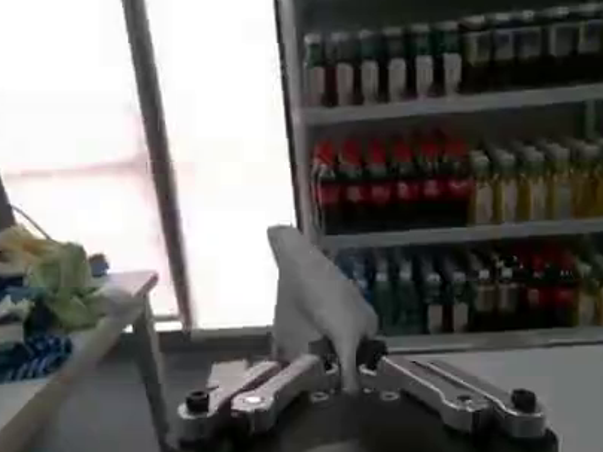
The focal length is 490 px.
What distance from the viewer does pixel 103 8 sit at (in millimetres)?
1915

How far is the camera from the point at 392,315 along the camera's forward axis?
145.6cm

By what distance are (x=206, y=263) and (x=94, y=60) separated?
0.947 metres

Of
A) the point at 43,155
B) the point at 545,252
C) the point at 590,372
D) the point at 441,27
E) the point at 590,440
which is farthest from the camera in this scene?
the point at 43,155

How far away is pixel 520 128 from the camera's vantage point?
5.337 ft

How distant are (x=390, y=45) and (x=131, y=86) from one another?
1.149 metres

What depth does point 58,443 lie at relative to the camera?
1.795m

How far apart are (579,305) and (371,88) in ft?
2.841

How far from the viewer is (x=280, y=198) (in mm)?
2075

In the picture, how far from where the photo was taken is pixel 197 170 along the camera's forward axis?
2075 millimetres

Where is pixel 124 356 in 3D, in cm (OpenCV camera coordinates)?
(-82.8, 61.0, 231.7)

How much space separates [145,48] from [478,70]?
1264 millimetres

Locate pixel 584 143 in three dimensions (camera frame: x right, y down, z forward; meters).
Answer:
(0.792, -0.231, 1.345)

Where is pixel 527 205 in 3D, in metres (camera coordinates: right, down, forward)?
(0.633, -0.056, 1.352)

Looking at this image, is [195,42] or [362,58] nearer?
[362,58]

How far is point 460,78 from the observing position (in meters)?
1.307

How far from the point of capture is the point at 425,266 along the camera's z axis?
4.922 feet

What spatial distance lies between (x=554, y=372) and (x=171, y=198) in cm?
172.1

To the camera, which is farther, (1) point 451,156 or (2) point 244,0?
(2) point 244,0

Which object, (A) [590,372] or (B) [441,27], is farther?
(B) [441,27]

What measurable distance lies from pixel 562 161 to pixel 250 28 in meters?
1.226

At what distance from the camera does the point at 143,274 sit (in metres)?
1.109

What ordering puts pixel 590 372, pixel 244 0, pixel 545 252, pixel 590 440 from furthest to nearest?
pixel 244 0
pixel 545 252
pixel 590 372
pixel 590 440
